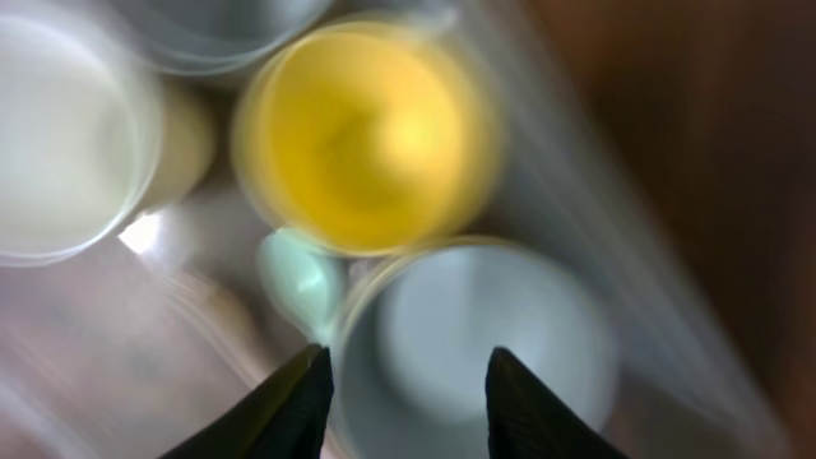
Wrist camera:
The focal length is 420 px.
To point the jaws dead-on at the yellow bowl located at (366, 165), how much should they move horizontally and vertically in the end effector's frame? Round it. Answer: Left: 0.01 m, up: 0.03 m
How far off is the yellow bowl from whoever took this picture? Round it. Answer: 0.15 m
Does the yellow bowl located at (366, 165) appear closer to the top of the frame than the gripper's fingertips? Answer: Yes
